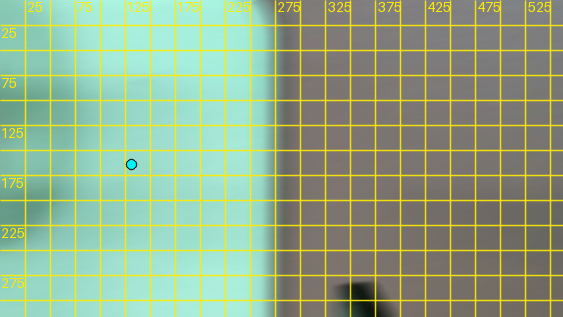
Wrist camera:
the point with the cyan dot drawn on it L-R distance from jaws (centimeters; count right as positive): -2.9
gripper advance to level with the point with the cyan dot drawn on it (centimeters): 22.6
